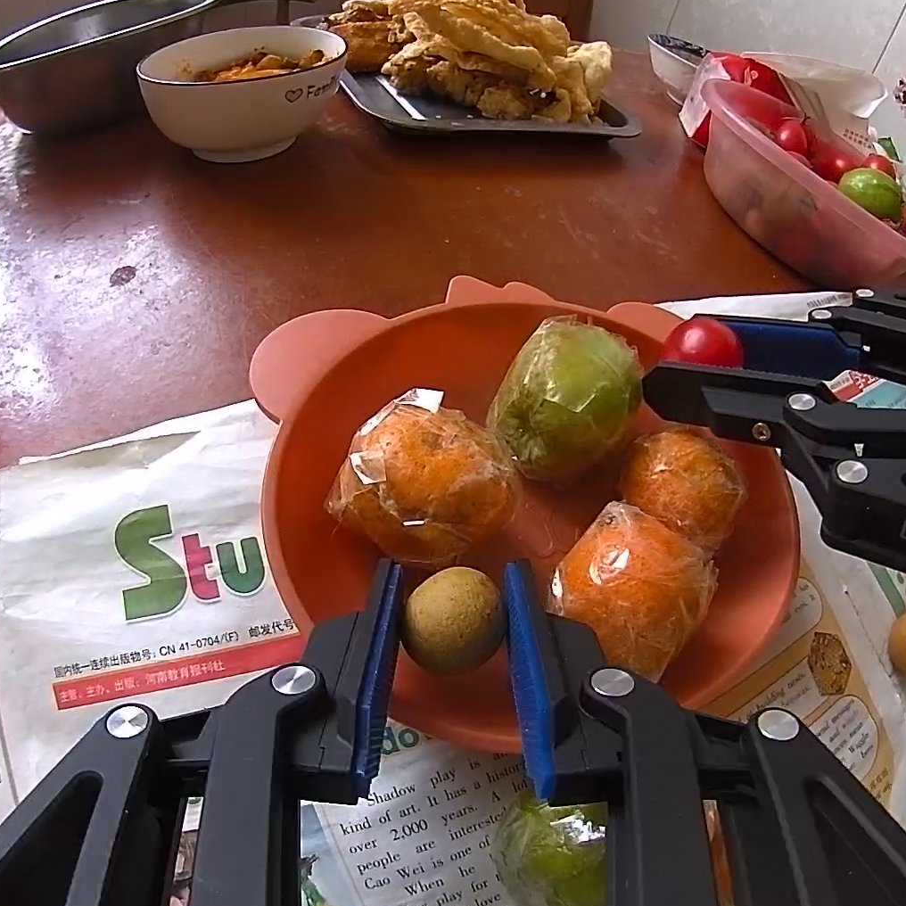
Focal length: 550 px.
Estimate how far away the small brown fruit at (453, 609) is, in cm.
11.6
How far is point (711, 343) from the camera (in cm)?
14.7
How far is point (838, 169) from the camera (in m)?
0.313
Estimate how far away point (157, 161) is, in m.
0.243
